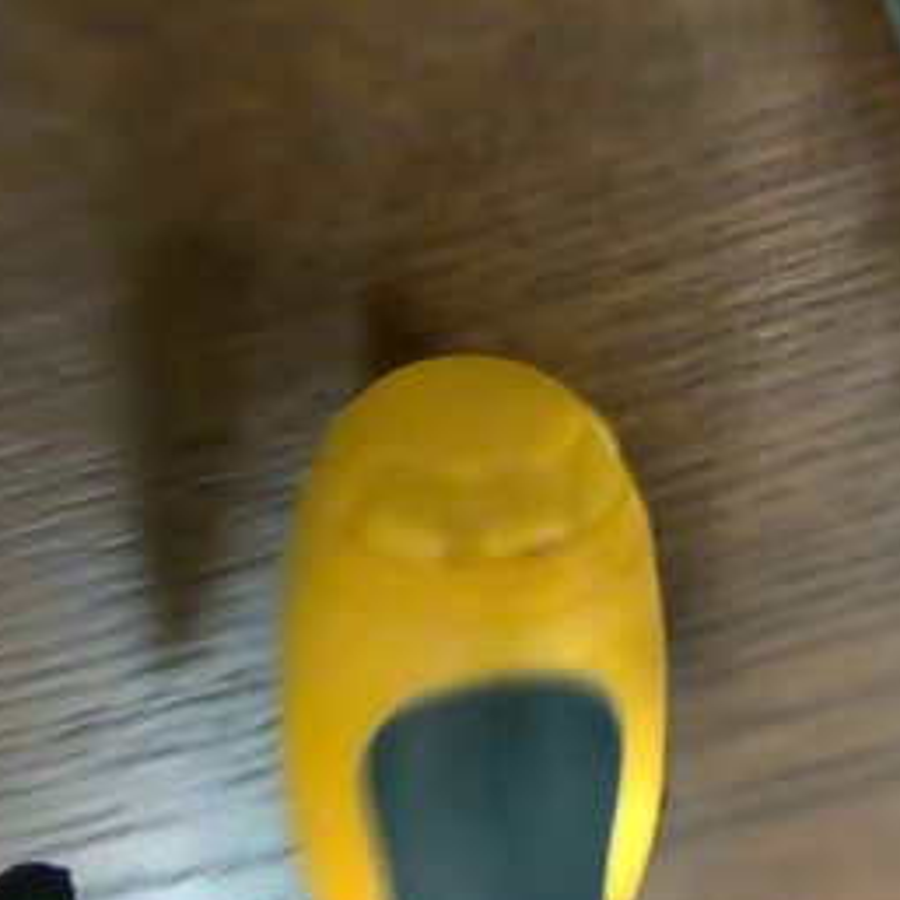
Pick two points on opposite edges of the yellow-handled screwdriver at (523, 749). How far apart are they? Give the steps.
Physical span ≈ 2.8 cm
Edge pixels: (285, 749), (663, 749)
Apparent span = 663 - 285 = 378 px
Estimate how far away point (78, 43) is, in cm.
8.3
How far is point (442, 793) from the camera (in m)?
0.079
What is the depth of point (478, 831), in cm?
8.1
